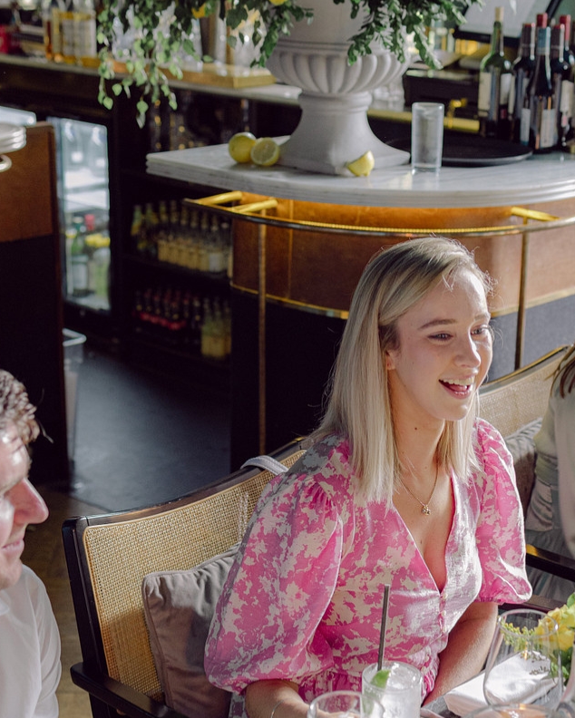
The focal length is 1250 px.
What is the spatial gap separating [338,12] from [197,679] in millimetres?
1855

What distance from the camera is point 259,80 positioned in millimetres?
5123

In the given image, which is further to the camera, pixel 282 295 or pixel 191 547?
pixel 282 295

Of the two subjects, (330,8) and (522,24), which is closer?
(330,8)

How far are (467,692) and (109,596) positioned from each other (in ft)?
1.87

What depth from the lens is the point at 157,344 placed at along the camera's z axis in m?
5.71

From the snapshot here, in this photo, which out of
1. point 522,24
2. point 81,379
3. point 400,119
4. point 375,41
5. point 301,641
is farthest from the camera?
point 81,379

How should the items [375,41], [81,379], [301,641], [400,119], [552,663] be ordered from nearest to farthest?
[552,663] → [301,641] → [375,41] → [400,119] → [81,379]

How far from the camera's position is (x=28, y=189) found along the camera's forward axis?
14.3 ft

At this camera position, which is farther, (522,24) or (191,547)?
(522,24)

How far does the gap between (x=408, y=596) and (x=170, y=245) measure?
3.77m

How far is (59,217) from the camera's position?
448cm

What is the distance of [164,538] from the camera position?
1994 millimetres

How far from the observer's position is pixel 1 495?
1.44m

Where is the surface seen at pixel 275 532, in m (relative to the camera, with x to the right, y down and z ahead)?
(-0.02, 0.26, 1.86)

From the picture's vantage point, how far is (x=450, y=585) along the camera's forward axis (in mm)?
2018

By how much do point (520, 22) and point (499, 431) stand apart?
2.08m

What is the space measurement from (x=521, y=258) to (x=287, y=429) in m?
0.84

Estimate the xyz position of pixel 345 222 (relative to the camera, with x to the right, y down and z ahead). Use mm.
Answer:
(154, -360, 3296)

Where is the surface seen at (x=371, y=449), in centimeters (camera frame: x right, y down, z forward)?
(13, 14, 189)

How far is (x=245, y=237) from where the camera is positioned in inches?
142

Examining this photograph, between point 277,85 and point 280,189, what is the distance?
7.26ft

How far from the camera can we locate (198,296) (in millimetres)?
5583
